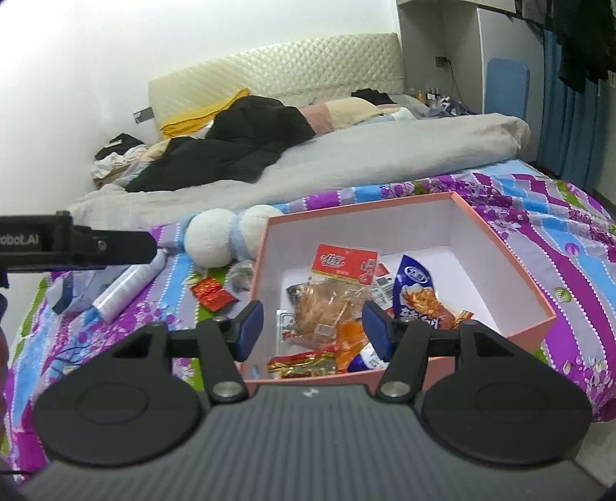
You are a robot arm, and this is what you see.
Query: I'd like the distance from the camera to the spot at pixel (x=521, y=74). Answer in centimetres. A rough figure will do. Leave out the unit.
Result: 111
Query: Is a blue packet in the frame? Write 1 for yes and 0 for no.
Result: 1
